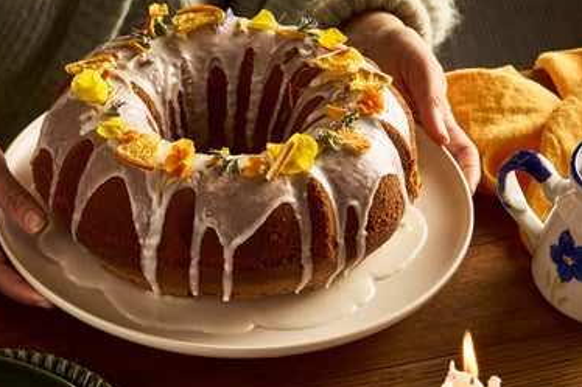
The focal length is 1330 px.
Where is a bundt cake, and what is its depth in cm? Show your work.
Position in the image: (227, 154)
Edges: (35, 151), (414, 160)
Span in pixels = √((414 - 35)² + (160 - 151)²) = 379 px
Real span ≈ 23.5 cm
Depth = focal length · real span / span in pixels = 1330 · 23.5 / 379 = 82.5 cm
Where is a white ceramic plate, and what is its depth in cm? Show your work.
Position in the image: (232, 319)
Edges: (36, 286), (456, 268)
Span in pixels = √((456 - 36)² + (286 - 268)²) = 420 px
Real span ≈ 25.8 cm
Depth = focal length · real span / span in pixels = 1330 · 25.8 / 420 = 81.7 cm
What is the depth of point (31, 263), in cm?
83.7
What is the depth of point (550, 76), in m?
1.05
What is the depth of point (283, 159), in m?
0.79
